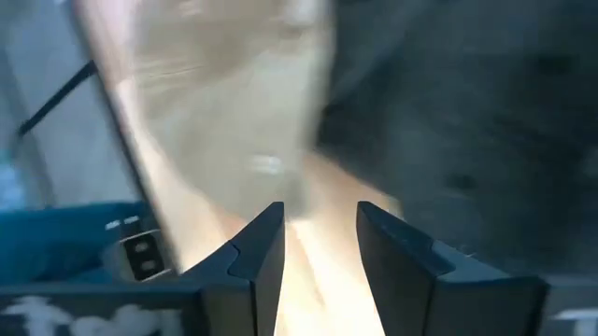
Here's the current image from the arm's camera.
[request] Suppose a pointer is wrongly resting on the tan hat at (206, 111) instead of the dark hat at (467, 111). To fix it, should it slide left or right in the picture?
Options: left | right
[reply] right
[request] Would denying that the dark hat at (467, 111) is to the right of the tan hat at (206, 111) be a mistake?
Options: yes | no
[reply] yes
